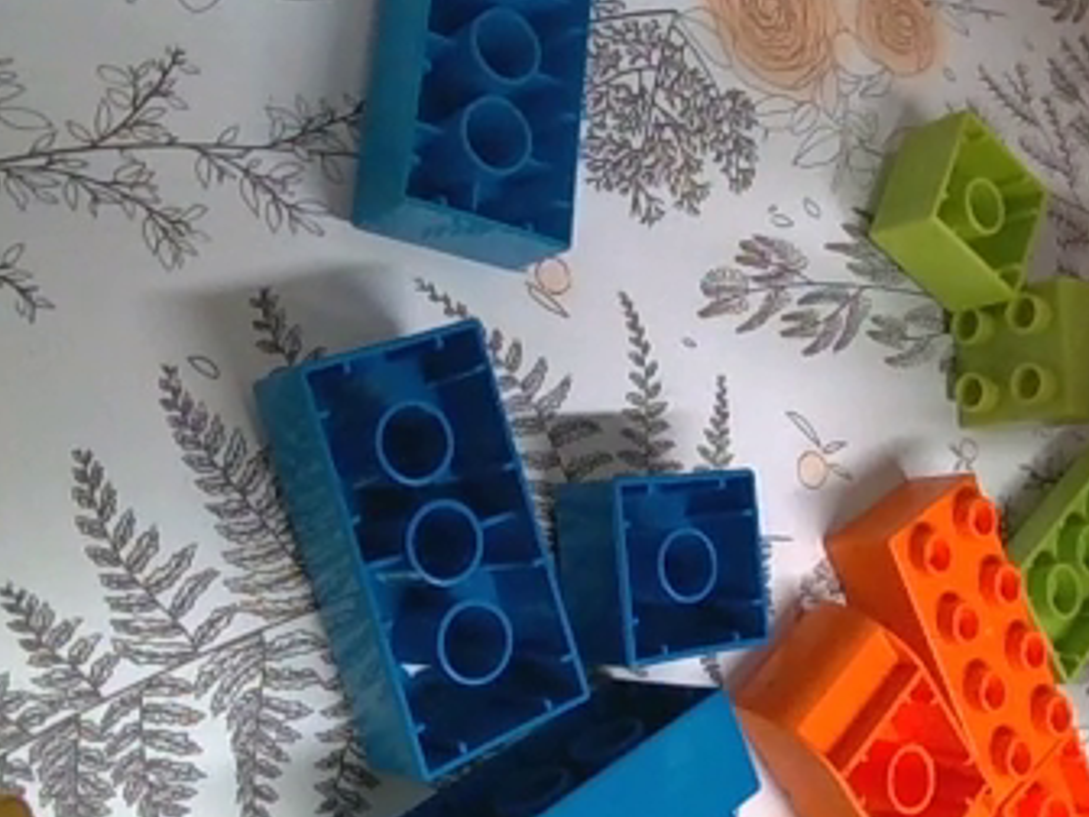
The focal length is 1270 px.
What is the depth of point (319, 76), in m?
0.21
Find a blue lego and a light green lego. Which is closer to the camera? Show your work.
Blue lego: pixel (468, 160), depth ≈ 20.3 cm
Light green lego: pixel (957, 209), depth ≈ 28.1 cm
Comparison: 20.3 < 28.1
Answer: blue lego
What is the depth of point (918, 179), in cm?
28.1
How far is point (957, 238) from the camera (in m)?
0.27
